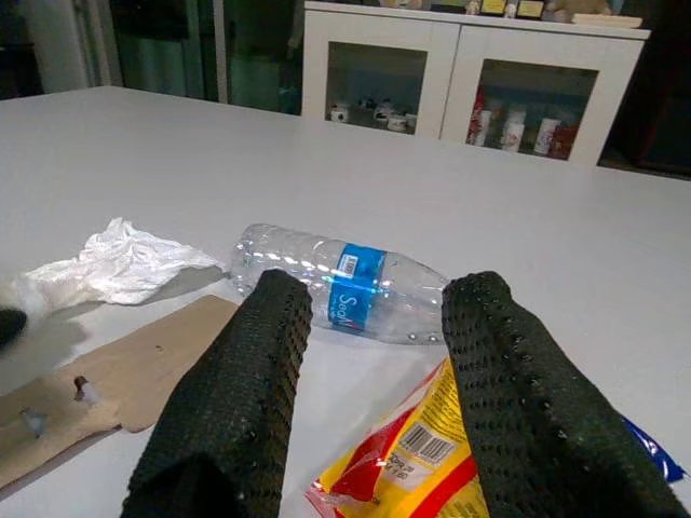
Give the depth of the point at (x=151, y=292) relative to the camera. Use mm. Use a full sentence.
The camera is separated from the point at (x=151, y=292) by 269 millimetres.

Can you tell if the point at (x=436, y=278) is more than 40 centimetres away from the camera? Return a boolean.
false

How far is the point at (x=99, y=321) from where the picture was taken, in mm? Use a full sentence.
The camera is separated from the point at (x=99, y=321) by 246 millimetres.

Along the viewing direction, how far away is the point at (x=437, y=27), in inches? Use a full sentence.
The point at (x=437, y=27) is at a depth of 36.5 inches.

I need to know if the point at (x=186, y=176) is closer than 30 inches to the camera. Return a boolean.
true

